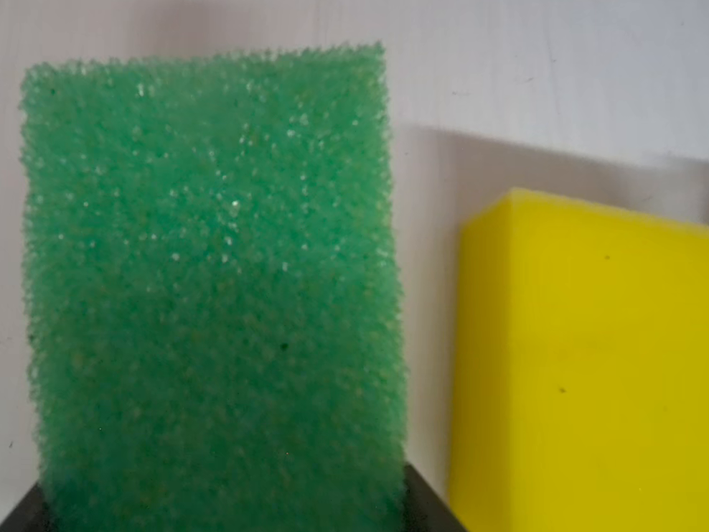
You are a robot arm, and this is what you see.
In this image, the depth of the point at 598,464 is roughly 5.1 inches.
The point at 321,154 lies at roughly 3.4 inches from the camera.
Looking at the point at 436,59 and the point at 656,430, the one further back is the point at 436,59.
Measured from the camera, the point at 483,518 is 5.2 inches away.
